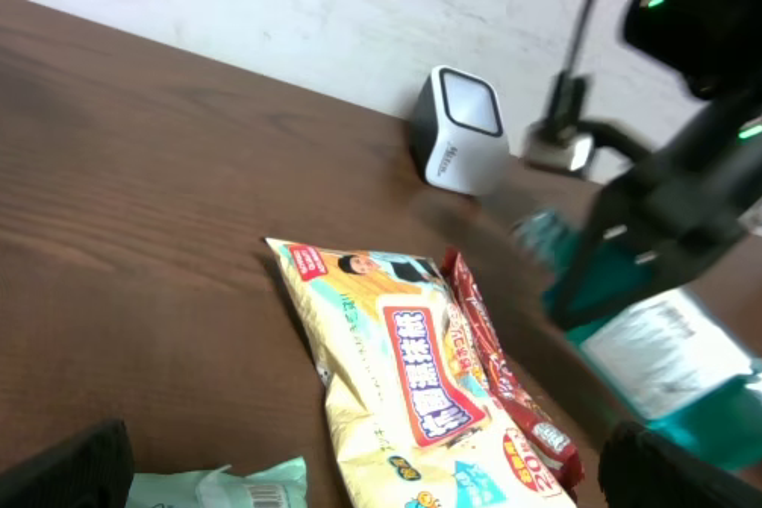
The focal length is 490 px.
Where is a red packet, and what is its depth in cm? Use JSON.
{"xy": [550, 442], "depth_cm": 27.9}
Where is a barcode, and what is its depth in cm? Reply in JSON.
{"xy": [267, 495], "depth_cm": 20.7}
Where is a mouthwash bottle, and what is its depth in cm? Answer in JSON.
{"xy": [709, 395], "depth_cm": 25.2}
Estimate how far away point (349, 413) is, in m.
0.250
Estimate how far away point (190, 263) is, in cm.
31.1
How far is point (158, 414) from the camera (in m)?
0.236
